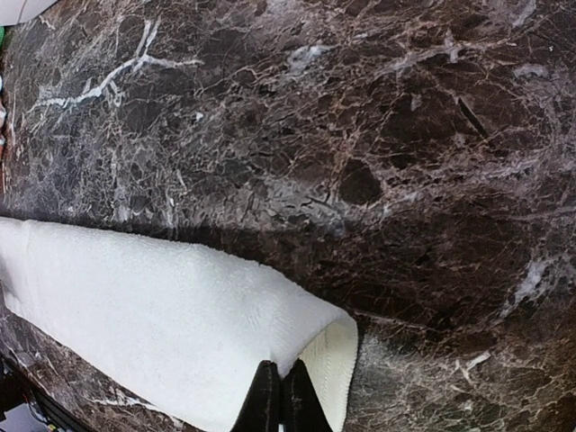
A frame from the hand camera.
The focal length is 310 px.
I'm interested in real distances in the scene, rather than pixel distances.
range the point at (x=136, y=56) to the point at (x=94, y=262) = 13.2 centimetres
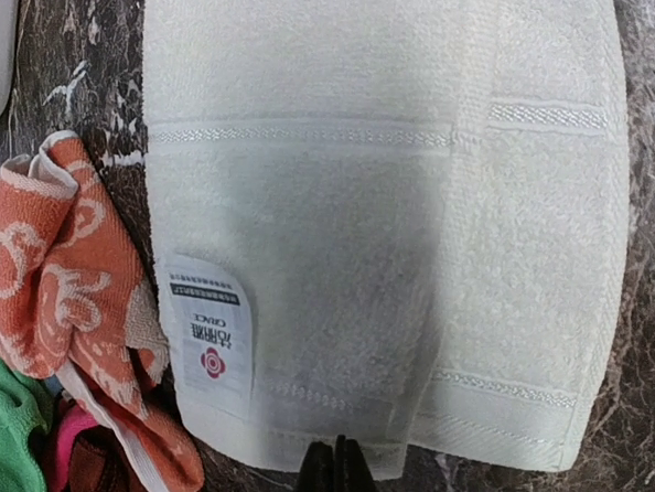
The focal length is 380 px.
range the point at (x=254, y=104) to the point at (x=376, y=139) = 3.6 centimetres
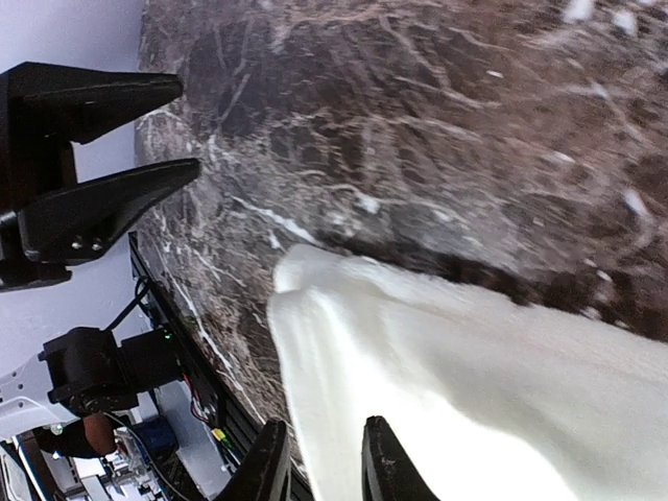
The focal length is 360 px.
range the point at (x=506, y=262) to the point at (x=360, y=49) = 9.4 centimetres
